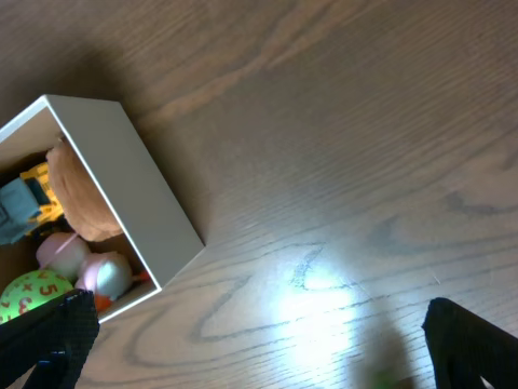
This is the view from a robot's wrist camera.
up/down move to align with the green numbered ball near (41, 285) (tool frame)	15.1 centimeters down
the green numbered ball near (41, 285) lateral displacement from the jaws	21.2 centimeters to the left
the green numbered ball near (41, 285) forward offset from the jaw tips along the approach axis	19.6 centimeters
